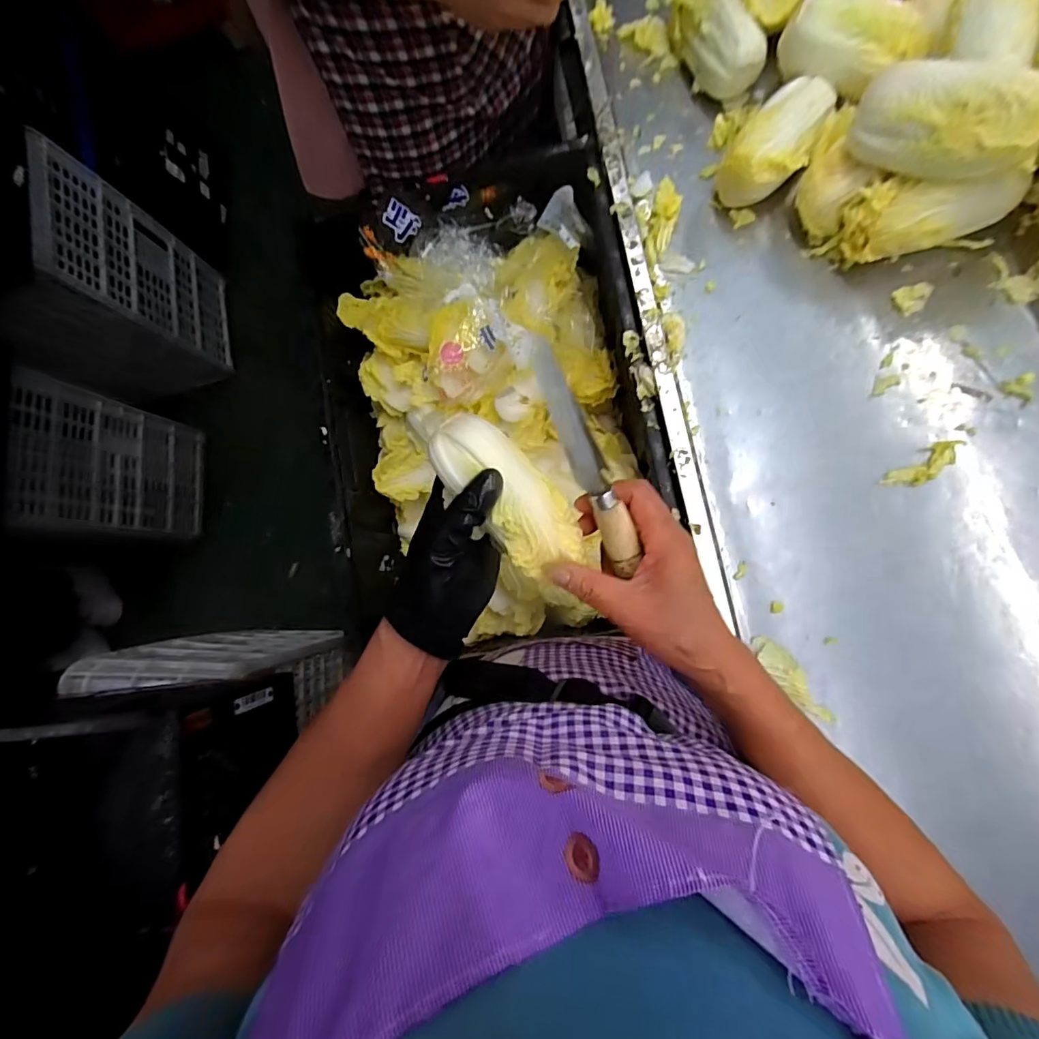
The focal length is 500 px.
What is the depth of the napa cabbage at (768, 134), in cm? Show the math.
Endpoints: (831, 86), (718, 200)
True span ~ 17.3 cm
Span in the image = sqrt((831 - 718)**2 + (200 - 86)**2) = 161 px
Depth = focal length * true span / span in the image = 500 * 17.3 / 161 = 53.7 cm
